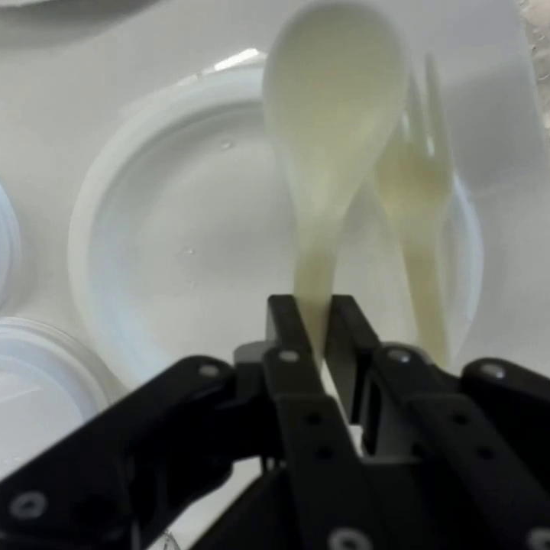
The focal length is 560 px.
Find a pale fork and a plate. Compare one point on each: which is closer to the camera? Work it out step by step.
Pale fork: at (419, 221), depth ≈ 18.5 cm
Plate: at (187, 244), depth ≈ 21.6 cm
Comparison: 18.5 < 21.6
Answer: pale fork
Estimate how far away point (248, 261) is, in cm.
21.5
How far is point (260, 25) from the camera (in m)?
0.184
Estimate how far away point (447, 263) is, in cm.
19.6
